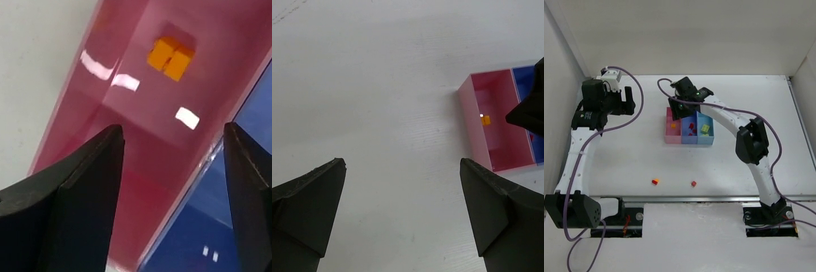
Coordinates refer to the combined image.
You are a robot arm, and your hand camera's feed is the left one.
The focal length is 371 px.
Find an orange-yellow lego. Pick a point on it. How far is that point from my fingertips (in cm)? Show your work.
Where the fingertips would meet: at (173, 131), depth ≈ 14.9 cm
Orange-yellow lego: at (170, 56), depth ≈ 20.9 cm
Ahead = object depth − fingertip depth = 20.9 − 14.9 = 6.0 cm
Right of the fingertips ≈ -0.3 cm
Down from the fingertips ≈ -3.5 cm
Total distance = √(ahead² + right² + down²) = √(6.0² + (-0.3)² + (-3.5)²) = 7.0 cm
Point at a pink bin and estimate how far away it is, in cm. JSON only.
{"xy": [128, 7], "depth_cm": 18.9}
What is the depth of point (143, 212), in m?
0.225
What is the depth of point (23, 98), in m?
0.261
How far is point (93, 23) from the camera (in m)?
0.156
